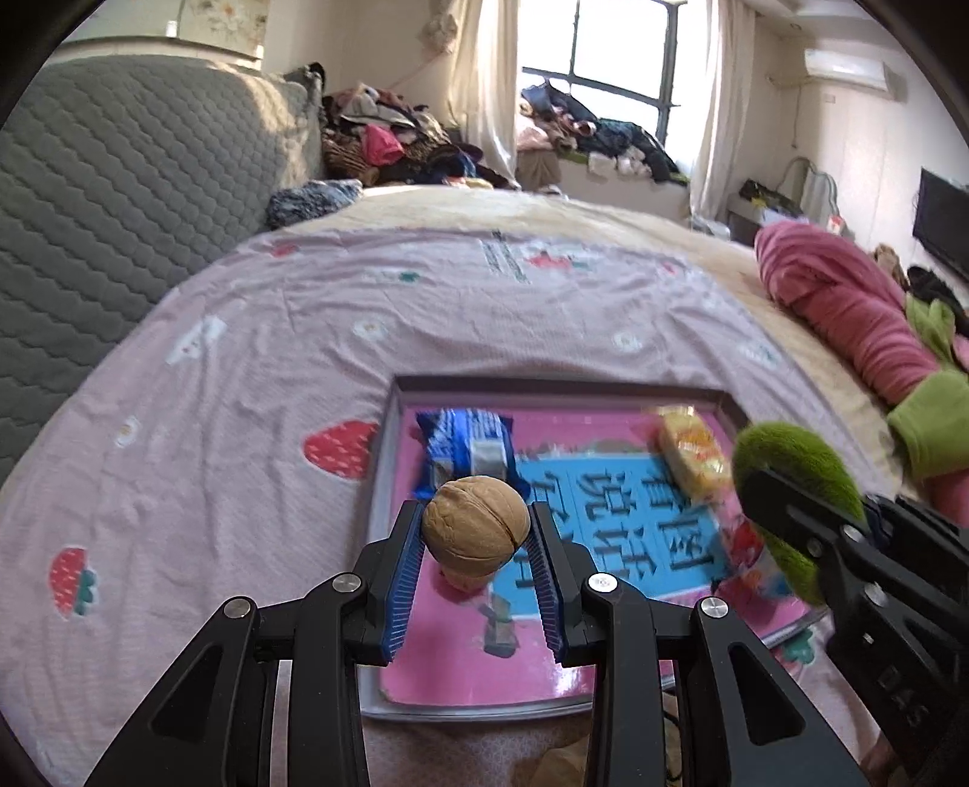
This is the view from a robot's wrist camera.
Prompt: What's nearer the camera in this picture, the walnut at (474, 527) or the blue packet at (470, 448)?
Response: walnut

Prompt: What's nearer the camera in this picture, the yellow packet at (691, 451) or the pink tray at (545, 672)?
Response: pink tray

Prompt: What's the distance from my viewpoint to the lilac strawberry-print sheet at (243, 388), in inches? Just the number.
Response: 11.4

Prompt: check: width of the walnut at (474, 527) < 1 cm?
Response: No.

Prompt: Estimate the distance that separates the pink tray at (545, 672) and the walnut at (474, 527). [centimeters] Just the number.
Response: 11.9

